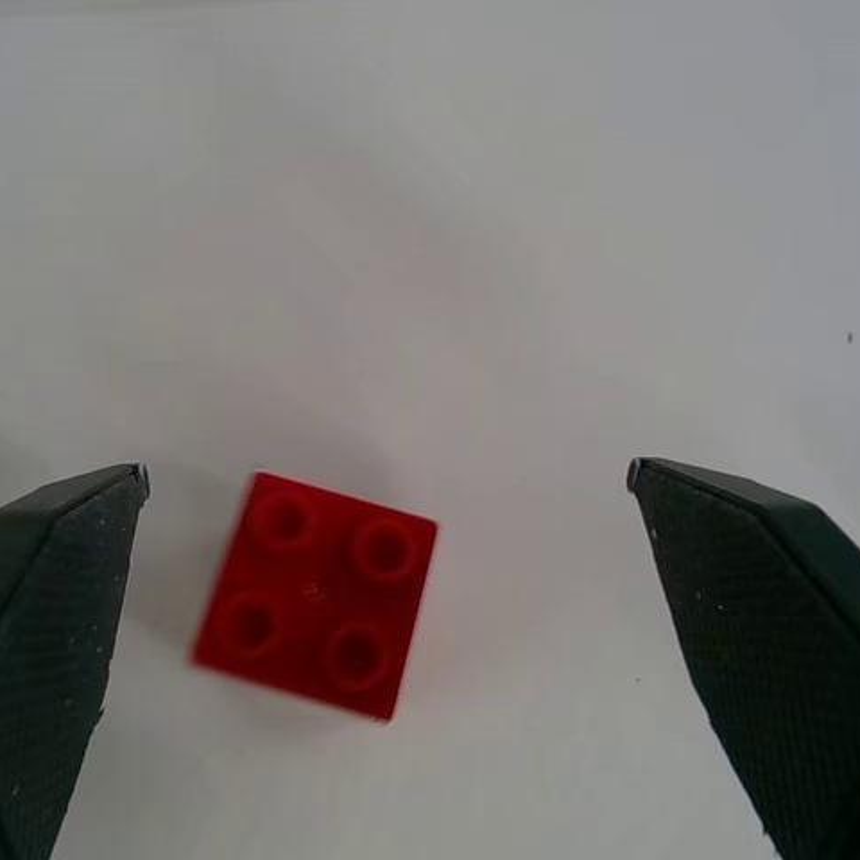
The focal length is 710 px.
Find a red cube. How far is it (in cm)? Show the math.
Location: (318, 597)
Opposite edges: (290, 692), (349, 497)
Size in the image = √((349 - 290)² + (692 - 497)²) = 204 px
Actual size ≈ 3.2 cm
Distance from the camera = focal length · actual size / size in the image = 710 · 3.2 / 204 = 11.1 cm
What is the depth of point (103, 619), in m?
0.09
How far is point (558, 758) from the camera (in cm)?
12.7
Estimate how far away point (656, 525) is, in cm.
9.8
